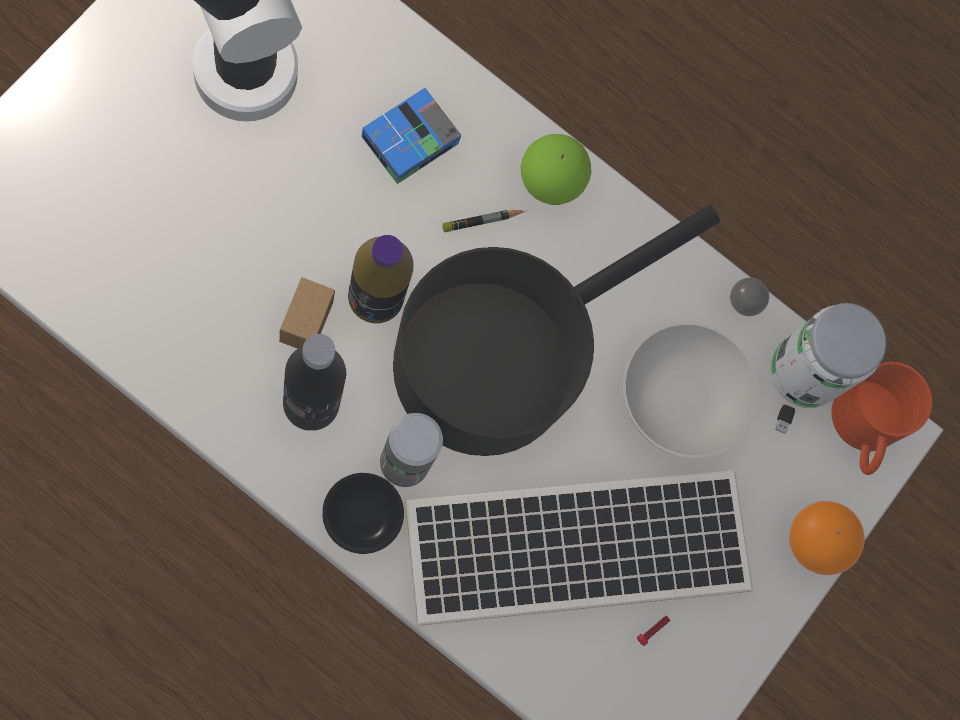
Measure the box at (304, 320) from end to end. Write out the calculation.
Actual span ≈ 7.2 cm
Edge pixels: (294, 347), (319, 284)
Span in the image = √((319 - 294)² + (347 - 284)²) = 68 px
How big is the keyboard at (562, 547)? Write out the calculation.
Actual span ≈ 35.8 cm
Edge pixels: (411, 563), (743, 529)
Span in the image = √((743 - 411)² + (563 - 529)²) = 334 px
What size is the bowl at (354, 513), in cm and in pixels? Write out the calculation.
Actual span ≈ 8.4 cm
Edge pixels: (322, 513), (403, 513)
Span in the image = 403 - 322 = 81 px
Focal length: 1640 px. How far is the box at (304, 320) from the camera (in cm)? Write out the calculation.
Distance from the camera = focal length · actual span / span in the image = 1640 · 7.2 / 68 = 173.6 cm
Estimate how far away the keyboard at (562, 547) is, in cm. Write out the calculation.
Distance from the camera = focal length · actual span / span in the image = 1640 · 35.8 / 334 = 175.8 cm
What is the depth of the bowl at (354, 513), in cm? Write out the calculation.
Distance from the camera = focal length · actual span / span in the image = 1640 · 8.4 / 81 = 170.1 cm
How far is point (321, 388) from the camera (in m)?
1.57
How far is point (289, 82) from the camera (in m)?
1.78
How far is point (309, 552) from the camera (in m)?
2.60
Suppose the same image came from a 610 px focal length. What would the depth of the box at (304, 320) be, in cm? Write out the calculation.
Distance from the camera = focal length · actual span / span in the image = 610 · 7.2 / 68 = 64.6 cm
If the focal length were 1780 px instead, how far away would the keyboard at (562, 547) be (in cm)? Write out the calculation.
Distance from the camera = focal length · actual span / span in the image = 1780 · 35.8 / 334 = 190.8 cm
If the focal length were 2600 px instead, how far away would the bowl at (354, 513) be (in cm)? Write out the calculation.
Distance from the camera = focal length · actual span / span in the image = 2600 · 8.4 / 81 = 269.6 cm
